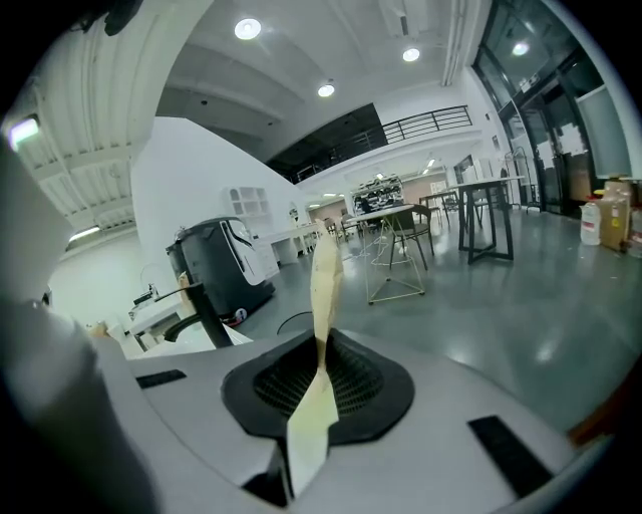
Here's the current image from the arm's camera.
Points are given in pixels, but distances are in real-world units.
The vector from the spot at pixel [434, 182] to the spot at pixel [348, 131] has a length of 6.04 meters.
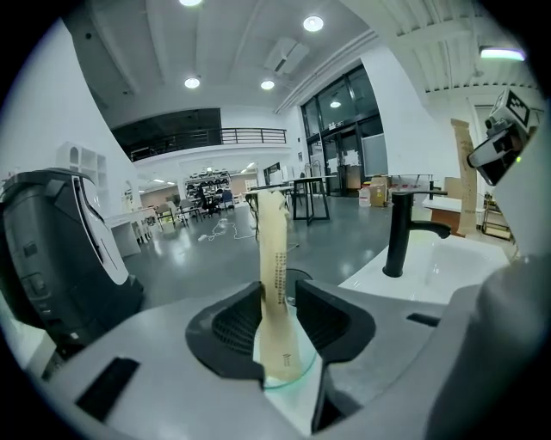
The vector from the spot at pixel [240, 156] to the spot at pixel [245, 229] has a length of 4.86 meters.
